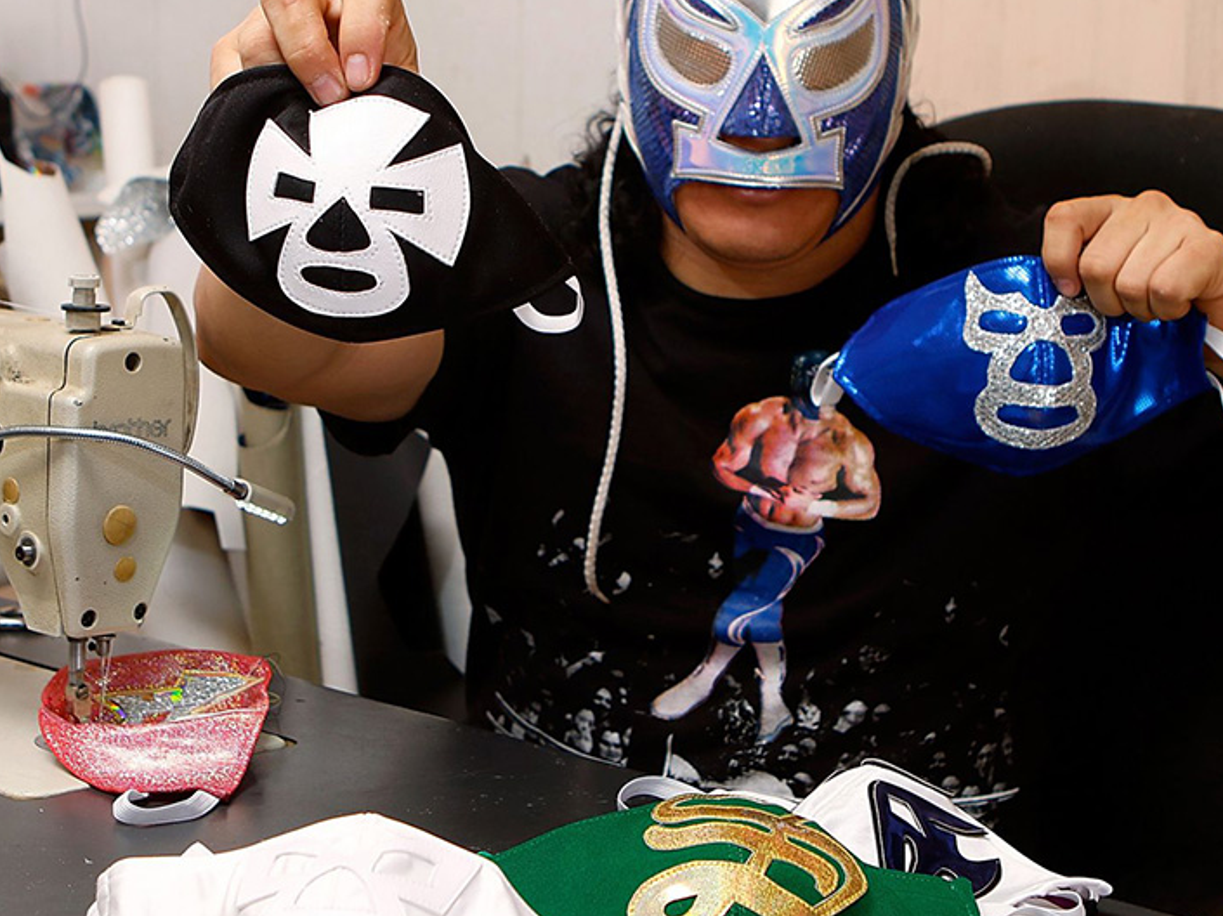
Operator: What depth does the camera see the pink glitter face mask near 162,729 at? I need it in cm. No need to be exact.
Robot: 140 centimetres from the camera.
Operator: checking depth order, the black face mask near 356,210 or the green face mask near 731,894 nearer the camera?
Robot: Should be the green face mask.
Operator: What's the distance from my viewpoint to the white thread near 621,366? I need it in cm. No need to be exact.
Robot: 162 centimetres, roughly.
